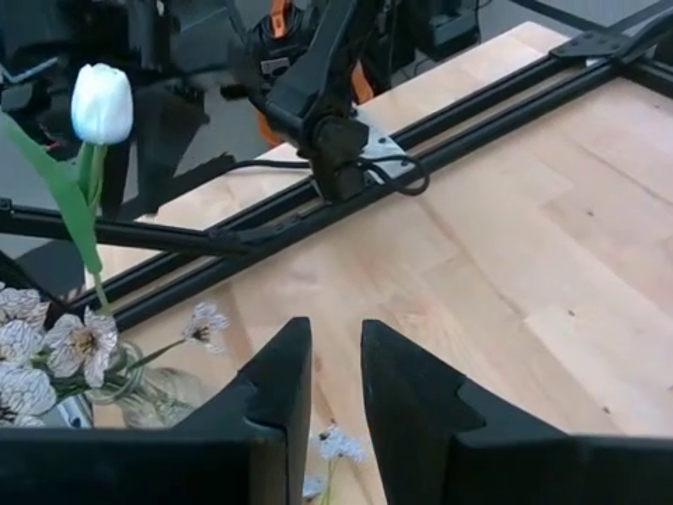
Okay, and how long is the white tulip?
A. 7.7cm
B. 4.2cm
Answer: B
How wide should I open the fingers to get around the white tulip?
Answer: 3.0cm
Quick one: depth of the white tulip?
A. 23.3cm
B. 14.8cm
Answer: A
